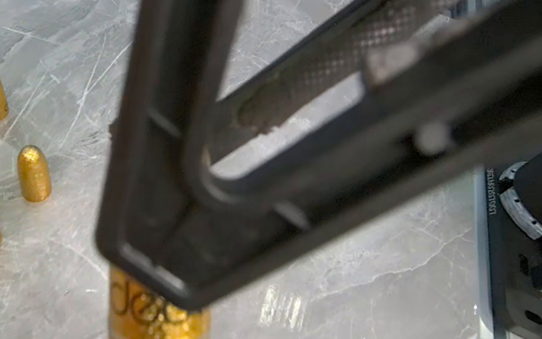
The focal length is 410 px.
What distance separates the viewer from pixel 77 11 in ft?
1.10

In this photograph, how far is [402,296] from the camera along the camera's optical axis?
300 millimetres

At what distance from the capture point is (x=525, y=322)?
313mm

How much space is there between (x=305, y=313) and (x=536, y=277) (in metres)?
0.16

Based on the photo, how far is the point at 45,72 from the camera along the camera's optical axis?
288mm

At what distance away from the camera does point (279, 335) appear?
0.25 metres

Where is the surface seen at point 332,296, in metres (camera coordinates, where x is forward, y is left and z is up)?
(0.280, -0.034, -0.073)

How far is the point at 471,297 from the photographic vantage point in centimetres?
31.9

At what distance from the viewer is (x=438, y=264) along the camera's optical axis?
32.4cm

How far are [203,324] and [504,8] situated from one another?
0.06 m

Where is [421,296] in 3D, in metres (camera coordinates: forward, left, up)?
(0.305, -0.090, -0.076)

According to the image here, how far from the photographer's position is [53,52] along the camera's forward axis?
0.989ft

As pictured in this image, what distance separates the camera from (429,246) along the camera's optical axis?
13.01 inches

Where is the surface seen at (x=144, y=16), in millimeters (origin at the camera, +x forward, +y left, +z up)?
(48, 16, 18)
